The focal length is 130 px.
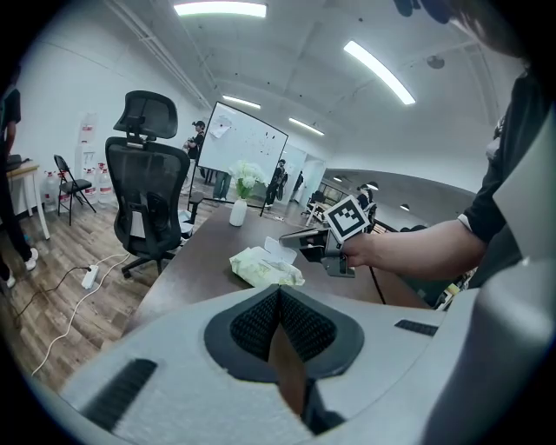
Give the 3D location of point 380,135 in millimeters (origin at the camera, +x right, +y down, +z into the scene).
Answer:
(3031, -2493, 2826)

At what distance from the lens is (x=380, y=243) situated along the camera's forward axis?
21.8 centimetres

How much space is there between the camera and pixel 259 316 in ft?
0.249

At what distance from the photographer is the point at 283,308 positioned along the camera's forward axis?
0.312 feet

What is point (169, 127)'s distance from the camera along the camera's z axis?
397 mm

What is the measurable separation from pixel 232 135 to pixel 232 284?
6.256 ft

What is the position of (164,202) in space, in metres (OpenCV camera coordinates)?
(-0.628, -0.102, 0.597)

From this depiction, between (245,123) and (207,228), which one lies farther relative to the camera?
(245,123)

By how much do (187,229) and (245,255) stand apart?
0.765 m

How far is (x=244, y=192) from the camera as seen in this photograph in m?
0.519

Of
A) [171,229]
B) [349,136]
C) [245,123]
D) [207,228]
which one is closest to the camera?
[207,228]

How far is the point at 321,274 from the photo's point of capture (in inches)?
18.37

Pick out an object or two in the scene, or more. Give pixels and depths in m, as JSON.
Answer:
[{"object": "pack", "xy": [261, 268], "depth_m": 0.304}]

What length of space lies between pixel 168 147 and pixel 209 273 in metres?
0.579

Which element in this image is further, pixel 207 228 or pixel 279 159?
pixel 279 159

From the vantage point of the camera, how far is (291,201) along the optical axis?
540.2cm

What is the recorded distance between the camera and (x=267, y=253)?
37.5cm

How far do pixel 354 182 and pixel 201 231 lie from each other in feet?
19.349
